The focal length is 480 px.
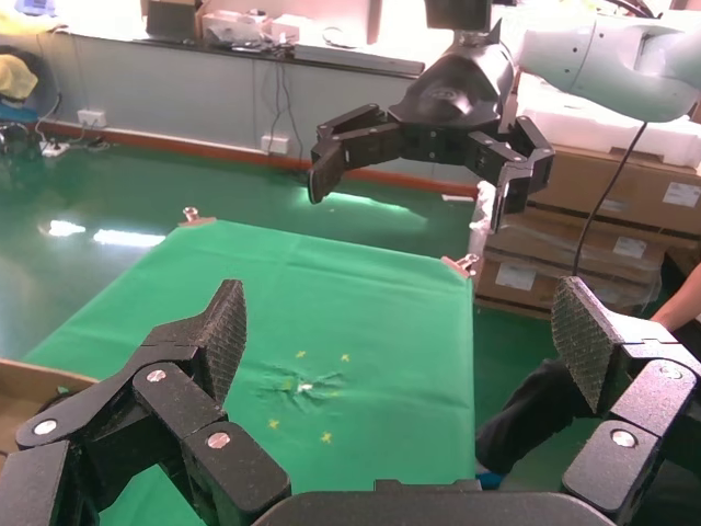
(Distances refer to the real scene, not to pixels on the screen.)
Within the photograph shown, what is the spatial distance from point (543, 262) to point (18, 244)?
2.27 meters

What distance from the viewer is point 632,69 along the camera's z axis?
0.49m

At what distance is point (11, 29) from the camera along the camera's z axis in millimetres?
2744

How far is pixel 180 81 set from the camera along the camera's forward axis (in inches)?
117.13

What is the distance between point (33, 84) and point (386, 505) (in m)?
3.57

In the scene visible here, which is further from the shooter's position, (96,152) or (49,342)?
(96,152)

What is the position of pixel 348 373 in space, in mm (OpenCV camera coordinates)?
(-2, 152, 657)

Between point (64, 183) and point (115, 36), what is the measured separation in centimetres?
94.4

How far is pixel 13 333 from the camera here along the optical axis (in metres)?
1.71

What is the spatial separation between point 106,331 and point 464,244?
196.3 cm

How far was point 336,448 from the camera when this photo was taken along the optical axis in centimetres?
55.5

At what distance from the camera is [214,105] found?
3008 mm

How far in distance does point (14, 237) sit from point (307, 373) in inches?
86.50

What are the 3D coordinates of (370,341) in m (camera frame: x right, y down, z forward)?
(0.031, 0.117, 0.713)

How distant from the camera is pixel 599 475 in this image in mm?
75

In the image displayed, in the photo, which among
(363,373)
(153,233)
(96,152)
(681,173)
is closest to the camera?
(363,373)

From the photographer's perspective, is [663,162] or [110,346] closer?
[110,346]

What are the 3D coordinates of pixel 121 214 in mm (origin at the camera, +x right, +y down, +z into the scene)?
(-1169, -248, 2477)

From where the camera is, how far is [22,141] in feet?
10.31

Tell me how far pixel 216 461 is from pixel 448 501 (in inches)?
1.56

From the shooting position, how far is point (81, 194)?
263.8 centimetres

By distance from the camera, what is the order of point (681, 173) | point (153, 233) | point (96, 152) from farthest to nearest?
point (96, 152) → point (153, 233) → point (681, 173)
